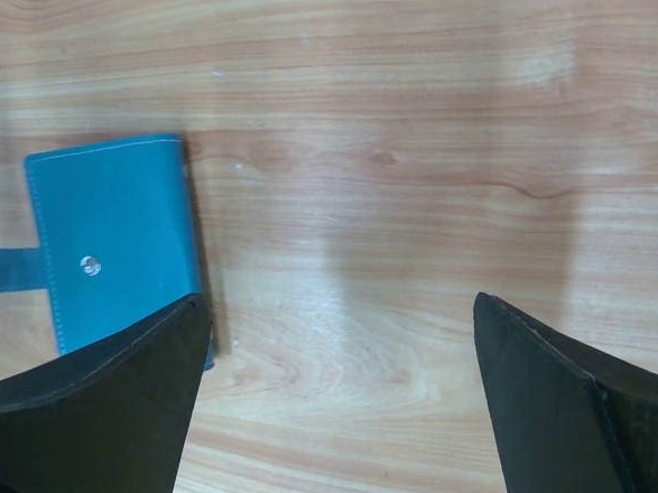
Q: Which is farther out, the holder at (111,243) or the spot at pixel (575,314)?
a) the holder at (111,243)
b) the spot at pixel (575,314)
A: a)
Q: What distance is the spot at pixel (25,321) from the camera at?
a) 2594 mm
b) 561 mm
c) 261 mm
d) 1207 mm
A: c)
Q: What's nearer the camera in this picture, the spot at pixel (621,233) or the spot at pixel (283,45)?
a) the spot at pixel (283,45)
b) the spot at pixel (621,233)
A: b)
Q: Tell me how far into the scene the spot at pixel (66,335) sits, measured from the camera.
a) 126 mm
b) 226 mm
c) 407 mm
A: b)
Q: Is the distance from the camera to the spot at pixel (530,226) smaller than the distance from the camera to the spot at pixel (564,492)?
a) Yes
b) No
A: b)
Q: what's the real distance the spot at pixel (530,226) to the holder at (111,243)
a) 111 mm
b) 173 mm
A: b)
